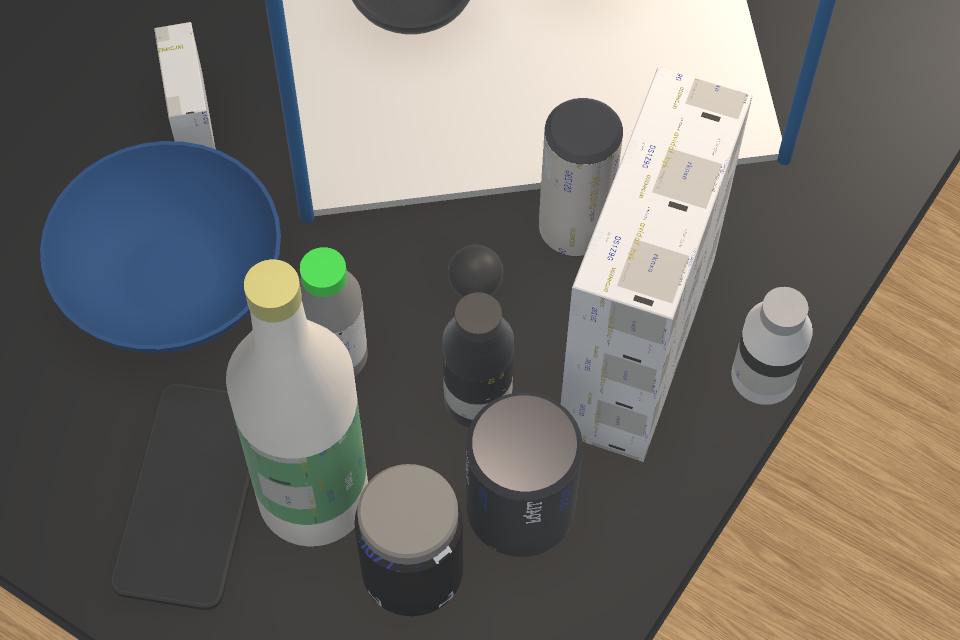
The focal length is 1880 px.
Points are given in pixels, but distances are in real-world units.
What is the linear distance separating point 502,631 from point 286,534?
158 millimetres

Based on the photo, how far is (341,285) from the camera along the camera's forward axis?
4.016ft

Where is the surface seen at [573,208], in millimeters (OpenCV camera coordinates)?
(65, -78, 1306)

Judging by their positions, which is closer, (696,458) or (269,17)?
(269,17)

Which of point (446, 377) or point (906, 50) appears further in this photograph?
point (906, 50)

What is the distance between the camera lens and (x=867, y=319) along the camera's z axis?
232.5 cm

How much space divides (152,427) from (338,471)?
186 mm

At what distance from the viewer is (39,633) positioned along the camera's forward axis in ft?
7.006

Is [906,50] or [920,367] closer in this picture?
[906,50]

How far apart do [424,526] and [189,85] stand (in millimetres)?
400

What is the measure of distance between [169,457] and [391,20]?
39.2 centimetres

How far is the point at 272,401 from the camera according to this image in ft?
3.563

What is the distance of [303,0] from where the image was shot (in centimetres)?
146.5

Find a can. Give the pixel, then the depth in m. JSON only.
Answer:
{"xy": [522, 473], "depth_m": 1.173}

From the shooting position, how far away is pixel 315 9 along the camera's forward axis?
1.461 m

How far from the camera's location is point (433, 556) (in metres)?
1.158

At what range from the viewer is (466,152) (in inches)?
55.17

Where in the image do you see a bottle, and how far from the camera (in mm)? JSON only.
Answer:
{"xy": [296, 413], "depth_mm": 1092}

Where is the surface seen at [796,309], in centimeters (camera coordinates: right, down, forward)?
(20.8, -0.7, 123.4)
